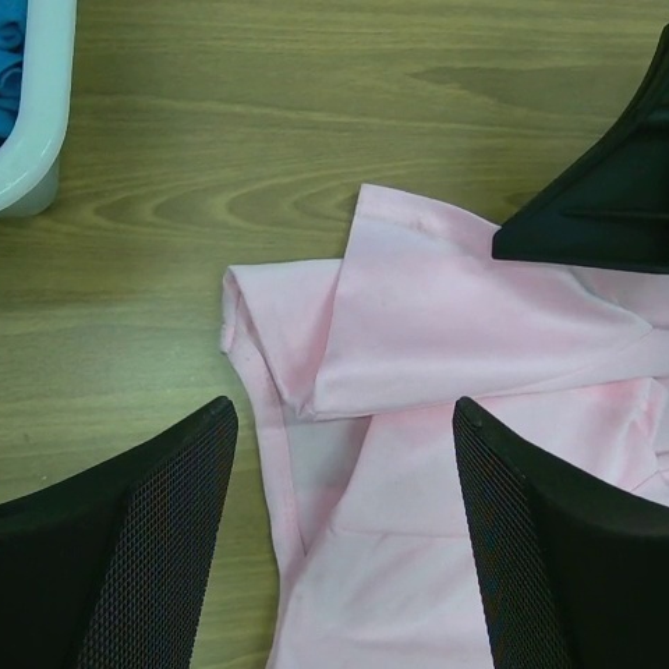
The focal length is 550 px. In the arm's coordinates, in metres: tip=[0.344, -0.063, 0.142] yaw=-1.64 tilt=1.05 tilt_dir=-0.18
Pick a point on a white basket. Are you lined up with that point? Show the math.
White basket: pixel (16, 184)
Spot straight below the gripper: (306, 420)
Error right in the picture ~ -0.096 m
Error up in the picture ~ 0.067 m
Picture right, in the arm's axes = (cos(yaw), sin(yaw)) = (cos(-1.64), sin(-1.64)) = (-0.069, -0.998)
Picture up, in the arm's axes = (-sin(yaw), cos(yaw)) = (0.998, -0.069)
Move = error right * picture right + error up * picture up = -0.096 * (-0.069, -0.998) + 0.067 * (0.998, -0.069) = (0.073, 0.091) m
Target = tip + move = (0.344, -0.063) + (0.073, 0.091) = (0.417, 0.028) m
Distance to move = sqrt(0.073**2 + 0.091**2) = 0.117 m
Lined up (within 0.02 m)? 0.117 >= 0.02, so no
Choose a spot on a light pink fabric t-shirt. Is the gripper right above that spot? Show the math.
Light pink fabric t-shirt: pixel (659, 382)
Spot straight below the gripper: (306, 420)
Error right in the picture ~ 0.197 m
Error up in the picture ~ 0.022 m
Picture right, in the arm's axes = (cos(yaw), sin(yaw)) = (cos(-1.64), sin(-1.64)) = (-0.069, -0.998)
Picture up, in the arm's axes = (-sin(yaw), cos(yaw)) = (0.998, -0.069)
Move = error right * picture right + error up * picture up = 0.197 * (-0.069, -0.998) + 0.022 * (0.998, -0.069) = (0.008, -0.198) m
Target = tip + move = (0.344, -0.063) + (0.008, -0.198) = (0.352, -0.261) m
Distance to move = sqrt(0.008**2 + (-0.198)**2) = 0.198 m
Lined up (within 0.02 m)? 0.198 >= 0.02, so no
